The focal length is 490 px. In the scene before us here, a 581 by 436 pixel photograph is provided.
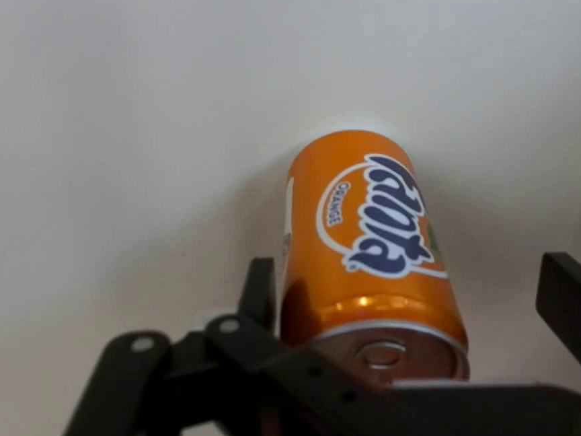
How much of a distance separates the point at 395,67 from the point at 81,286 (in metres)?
0.200

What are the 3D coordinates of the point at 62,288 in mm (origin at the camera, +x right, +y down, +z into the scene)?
(-125, 39, 275)

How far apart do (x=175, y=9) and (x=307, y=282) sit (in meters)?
0.112

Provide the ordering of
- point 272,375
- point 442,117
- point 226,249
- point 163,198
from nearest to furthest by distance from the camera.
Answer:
1. point 272,375
2. point 442,117
3. point 163,198
4. point 226,249

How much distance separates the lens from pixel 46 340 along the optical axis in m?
0.303

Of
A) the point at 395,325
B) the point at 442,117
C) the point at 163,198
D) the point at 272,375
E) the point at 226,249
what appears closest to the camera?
the point at 272,375

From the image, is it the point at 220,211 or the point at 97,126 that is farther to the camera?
the point at 220,211

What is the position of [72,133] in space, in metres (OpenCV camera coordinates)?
(-0.093, -0.036, 0.215)

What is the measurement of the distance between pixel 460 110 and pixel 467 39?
3.0cm

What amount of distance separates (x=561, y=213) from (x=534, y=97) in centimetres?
6.9

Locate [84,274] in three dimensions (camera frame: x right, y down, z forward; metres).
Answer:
(-0.110, 0.030, 0.268)

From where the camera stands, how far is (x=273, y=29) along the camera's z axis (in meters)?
0.187

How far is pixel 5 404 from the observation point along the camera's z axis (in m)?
0.348

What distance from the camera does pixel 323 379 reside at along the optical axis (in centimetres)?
8.6

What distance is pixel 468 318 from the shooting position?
287 mm

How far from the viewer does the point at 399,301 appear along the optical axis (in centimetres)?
13.3

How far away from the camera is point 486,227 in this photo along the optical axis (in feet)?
0.801

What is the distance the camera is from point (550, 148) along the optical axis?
216 millimetres

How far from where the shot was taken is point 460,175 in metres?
0.226

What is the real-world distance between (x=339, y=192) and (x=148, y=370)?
0.095 meters

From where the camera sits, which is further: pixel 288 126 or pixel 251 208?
pixel 251 208

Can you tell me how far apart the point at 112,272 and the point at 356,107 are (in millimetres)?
156
